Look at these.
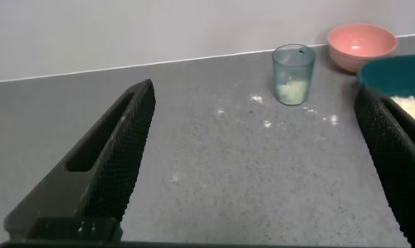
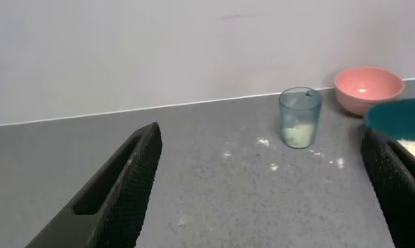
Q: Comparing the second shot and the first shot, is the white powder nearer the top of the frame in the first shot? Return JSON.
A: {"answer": "yes"}
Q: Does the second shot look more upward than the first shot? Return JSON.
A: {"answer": "yes"}
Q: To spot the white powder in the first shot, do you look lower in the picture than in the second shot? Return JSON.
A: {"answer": "no"}
